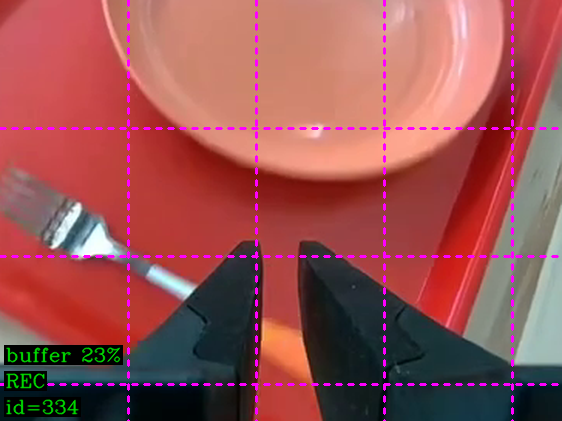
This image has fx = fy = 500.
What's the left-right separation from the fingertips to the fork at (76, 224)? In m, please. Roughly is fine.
0.10m left, more or less.
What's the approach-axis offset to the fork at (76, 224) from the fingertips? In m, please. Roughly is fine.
The fork at (76, 224) is 0.15m ahead.
